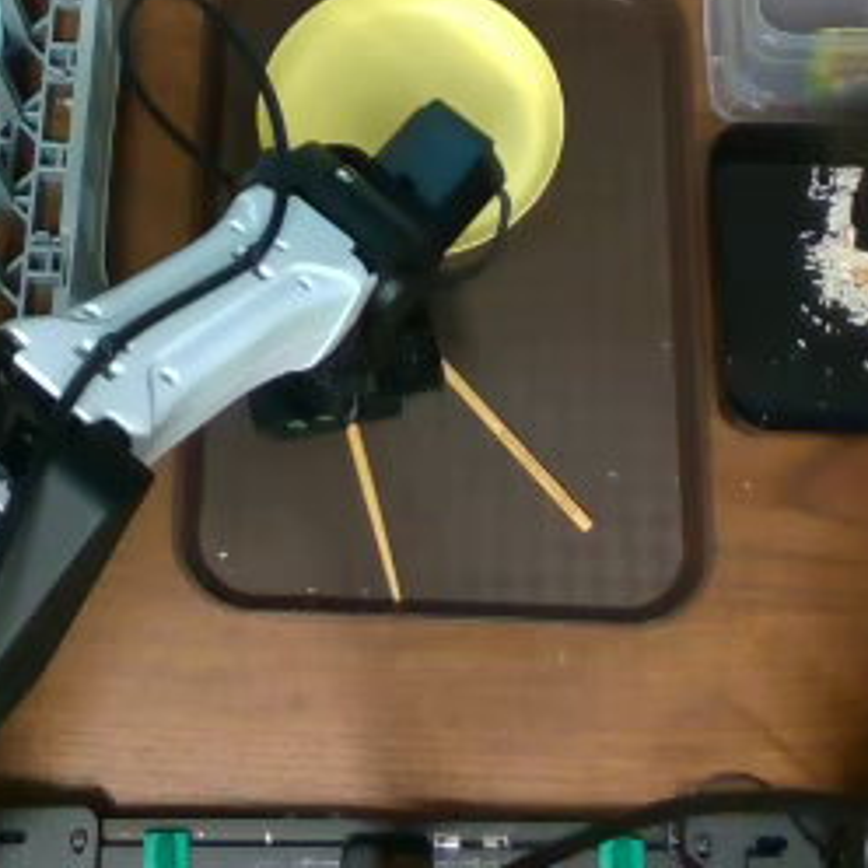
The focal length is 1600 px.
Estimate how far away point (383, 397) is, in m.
0.806
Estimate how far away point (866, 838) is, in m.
0.701
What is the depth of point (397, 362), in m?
0.812
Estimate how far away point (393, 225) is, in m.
0.645
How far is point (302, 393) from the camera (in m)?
0.810
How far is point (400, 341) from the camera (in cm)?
81.6
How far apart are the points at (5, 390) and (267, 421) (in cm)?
32.6
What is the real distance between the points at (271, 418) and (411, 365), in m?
0.076
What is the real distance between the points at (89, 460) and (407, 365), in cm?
36.5
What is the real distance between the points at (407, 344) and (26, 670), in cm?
35.7
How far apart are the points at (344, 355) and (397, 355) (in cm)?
8.0
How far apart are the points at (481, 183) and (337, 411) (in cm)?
14.4
